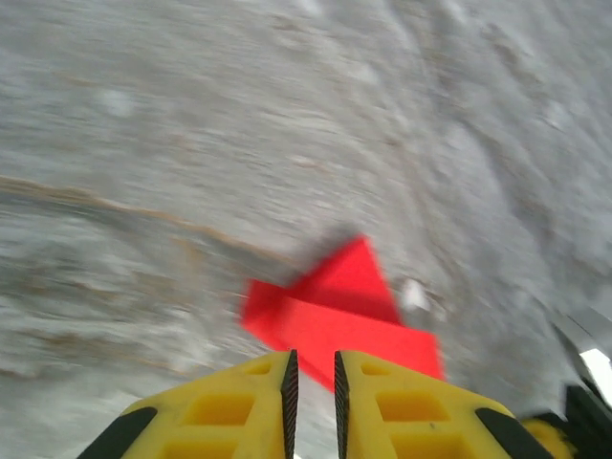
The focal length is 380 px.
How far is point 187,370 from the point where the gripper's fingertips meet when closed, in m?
0.072

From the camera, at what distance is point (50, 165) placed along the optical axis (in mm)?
123

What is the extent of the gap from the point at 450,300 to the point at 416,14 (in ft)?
0.631

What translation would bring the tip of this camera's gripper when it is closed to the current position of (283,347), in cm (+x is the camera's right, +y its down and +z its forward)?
(-1.3, 1.7, 7.3)

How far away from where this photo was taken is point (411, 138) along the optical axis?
0.235 metres

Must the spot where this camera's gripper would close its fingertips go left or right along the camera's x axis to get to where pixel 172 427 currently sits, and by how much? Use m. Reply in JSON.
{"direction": "left", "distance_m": 0.023}

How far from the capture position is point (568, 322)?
20.9cm

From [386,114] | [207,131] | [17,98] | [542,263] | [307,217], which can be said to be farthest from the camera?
[542,263]

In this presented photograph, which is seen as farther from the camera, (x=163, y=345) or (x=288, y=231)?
(x=288, y=231)

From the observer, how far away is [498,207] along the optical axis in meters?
0.290

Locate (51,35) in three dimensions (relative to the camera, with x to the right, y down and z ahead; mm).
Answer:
(-89, -66, 126)

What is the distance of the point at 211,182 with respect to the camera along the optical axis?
155 mm

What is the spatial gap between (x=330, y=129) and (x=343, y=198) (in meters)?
0.037

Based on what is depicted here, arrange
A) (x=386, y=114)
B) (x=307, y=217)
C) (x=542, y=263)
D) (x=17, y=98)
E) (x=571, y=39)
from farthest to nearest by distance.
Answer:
(x=571, y=39) → (x=542, y=263) → (x=386, y=114) → (x=307, y=217) → (x=17, y=98)

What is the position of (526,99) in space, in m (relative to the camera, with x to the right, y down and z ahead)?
(0.196, -0.118, 0.337)

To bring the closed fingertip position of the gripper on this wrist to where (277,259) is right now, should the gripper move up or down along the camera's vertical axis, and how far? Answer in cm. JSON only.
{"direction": "up", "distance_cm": 2.2}

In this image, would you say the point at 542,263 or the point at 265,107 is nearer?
the point at 265,107

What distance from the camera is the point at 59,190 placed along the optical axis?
124 mm

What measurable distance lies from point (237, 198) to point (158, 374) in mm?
75

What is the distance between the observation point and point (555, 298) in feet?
1.093

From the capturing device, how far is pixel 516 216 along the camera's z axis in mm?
306

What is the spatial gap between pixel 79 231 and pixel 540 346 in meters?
0.340

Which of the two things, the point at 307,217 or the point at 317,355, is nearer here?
the point at 317,355

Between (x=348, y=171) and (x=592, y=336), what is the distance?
153 millimetres

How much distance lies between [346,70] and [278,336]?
14.6 centimetres

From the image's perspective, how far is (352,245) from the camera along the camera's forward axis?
0.623 ft

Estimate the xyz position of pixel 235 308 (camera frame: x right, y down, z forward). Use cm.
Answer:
(-3.1, 3.3, 15.6)
